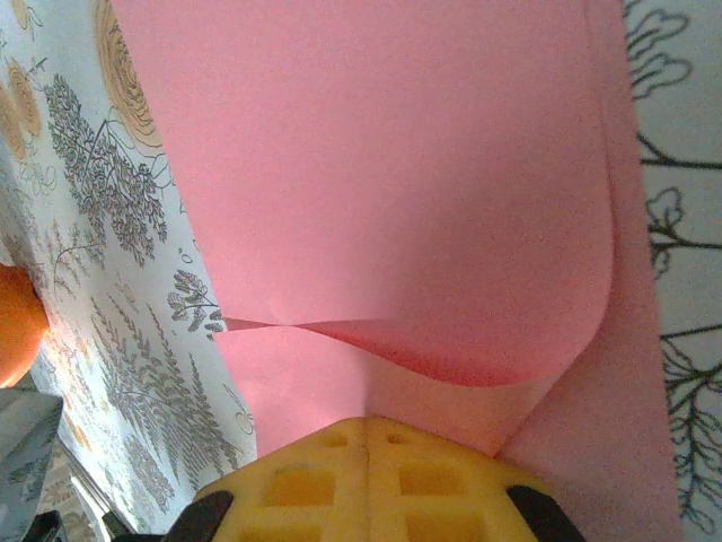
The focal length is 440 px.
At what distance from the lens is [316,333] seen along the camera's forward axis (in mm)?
92

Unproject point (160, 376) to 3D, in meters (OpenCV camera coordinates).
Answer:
(-0.083, 0.043, 0.178)

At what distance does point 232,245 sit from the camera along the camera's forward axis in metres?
0.10

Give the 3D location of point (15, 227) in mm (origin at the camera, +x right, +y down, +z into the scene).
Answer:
(-222, -27, 276)

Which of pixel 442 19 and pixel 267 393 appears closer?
pixel 442 19

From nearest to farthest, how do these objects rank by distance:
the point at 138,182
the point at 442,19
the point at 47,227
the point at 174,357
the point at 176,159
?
the point at 442,19 → the point at 176,159 → the point at 138,182 → the point at 174,357 → the point at 47,227

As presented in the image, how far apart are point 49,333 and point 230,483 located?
0.34m

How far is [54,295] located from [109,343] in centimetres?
8.2

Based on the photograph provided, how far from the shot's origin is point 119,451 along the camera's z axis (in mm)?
299

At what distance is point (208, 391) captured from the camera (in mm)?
149

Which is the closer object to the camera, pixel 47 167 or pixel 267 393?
pixel 267 393

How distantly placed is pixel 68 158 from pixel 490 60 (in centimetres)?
17.0

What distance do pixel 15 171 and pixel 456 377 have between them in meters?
0.26

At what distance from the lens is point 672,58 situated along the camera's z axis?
41mm

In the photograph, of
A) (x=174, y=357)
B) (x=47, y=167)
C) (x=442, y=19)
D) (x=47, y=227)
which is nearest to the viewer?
(x=442, y=19)

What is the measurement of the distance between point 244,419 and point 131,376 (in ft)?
0.34

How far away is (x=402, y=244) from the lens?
0.07 metres

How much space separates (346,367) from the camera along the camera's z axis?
0.09 metres

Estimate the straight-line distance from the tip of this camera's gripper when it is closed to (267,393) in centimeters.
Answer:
3.4

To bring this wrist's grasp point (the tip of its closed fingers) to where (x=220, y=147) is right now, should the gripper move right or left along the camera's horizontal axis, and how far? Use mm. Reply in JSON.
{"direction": "left", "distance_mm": 32}

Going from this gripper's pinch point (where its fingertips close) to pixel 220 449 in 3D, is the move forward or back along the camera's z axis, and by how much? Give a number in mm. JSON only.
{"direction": "forward", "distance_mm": 67}

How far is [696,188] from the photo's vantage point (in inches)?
1.69

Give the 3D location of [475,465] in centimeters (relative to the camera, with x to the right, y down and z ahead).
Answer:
(1.7, 3.0, 6.9)

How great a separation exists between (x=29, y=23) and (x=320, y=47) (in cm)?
13.7

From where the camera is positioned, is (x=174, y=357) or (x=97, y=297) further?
(x=97, y=297)

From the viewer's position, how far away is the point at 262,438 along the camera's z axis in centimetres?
12.5

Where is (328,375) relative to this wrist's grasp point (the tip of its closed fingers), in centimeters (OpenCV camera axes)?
(-0.9, -1.3, 0.1)
